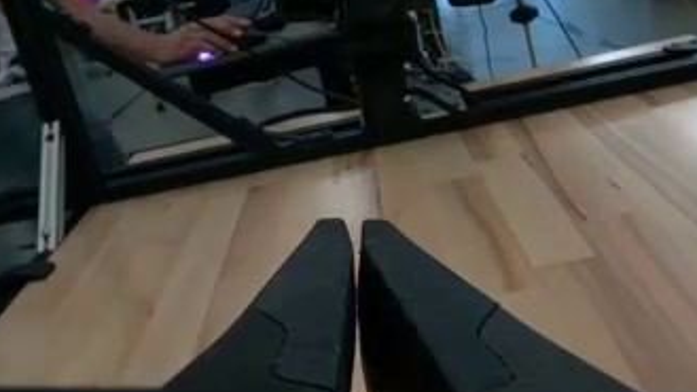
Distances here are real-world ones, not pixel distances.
As the crow flies, the spot at pixel (259, 187) to the spot at pixel (240, 212) is 0.057 m.
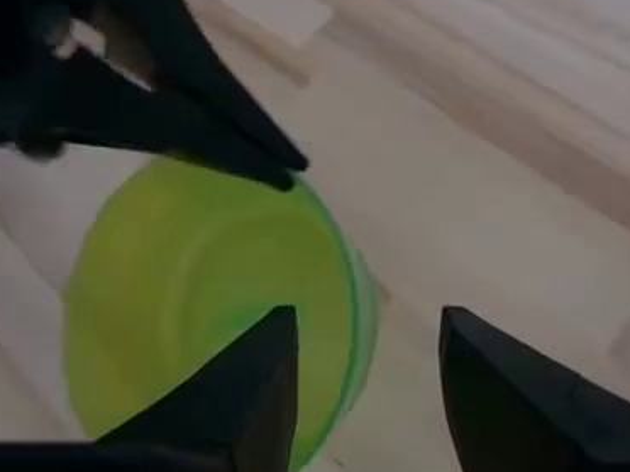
As the crow flies, the spot at pixel (398, 198) to the spot at pixel (268, 454) is 0.269 m.
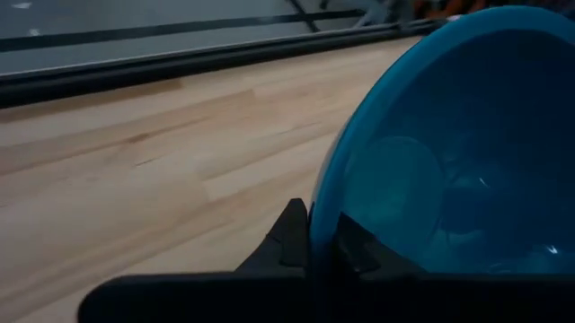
As the crow flies, the spot at pixel (116, 216) to the spot at pixel (433, 23) is 0.664 m.
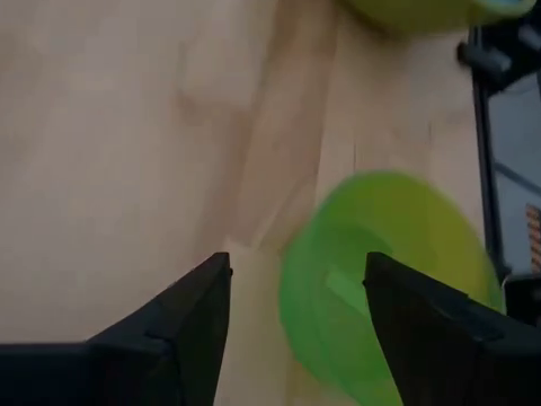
As the crow flies, the spot at pixel (438, 85) to the spot at pixel (97, 237) is 0.295 m.
